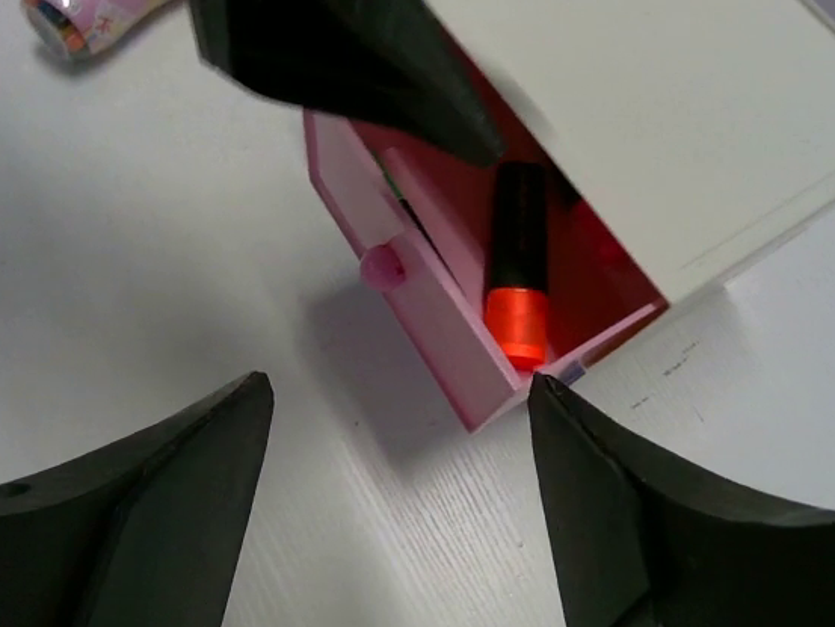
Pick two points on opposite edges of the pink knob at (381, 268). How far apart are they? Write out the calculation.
Real span ≈ 1.8 cm
Endpoints: (366, 253), (398, 285)
Span in the image = √((398 - 366)² + (285 - 253)²) = 45 px
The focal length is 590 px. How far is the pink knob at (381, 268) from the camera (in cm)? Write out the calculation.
Depth = focal length × real span / span in the image = 590 × 1.8 / 45 = 23.6 cm
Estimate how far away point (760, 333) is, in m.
0.40
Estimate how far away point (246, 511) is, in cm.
13.4
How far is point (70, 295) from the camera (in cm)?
34.0
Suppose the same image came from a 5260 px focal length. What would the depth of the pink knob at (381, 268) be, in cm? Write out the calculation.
Depth = focal length × real span / span in the image = 5260 × 1.8 / 45 = 210.4 cm
